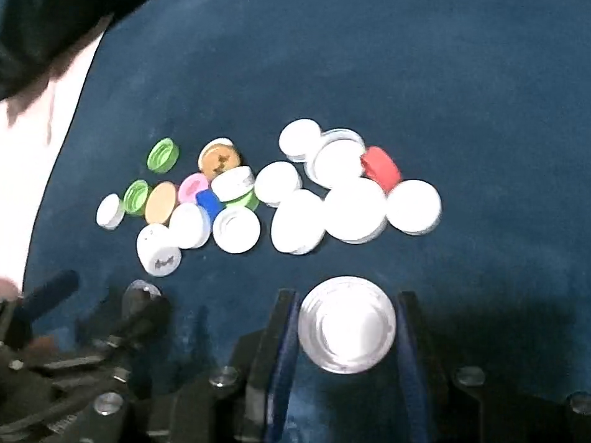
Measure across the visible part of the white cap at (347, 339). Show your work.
True span ~ 3.2 cm
Edges: (347, 276), (347, 374)
Span in the image = 374 - 276 = 98 px
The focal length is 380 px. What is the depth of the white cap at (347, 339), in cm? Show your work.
Depth = focal length * true span / span in the image = 380 * 3.2 / 98 = 12.4 cm
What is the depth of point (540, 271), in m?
0.19
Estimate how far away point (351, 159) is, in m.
0.25
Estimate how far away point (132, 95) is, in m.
0.40
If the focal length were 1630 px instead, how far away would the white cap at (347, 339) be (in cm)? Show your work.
Depth = focal length * true span / span in the image = 1630 * 3.2 / 98 = 53.2 cm
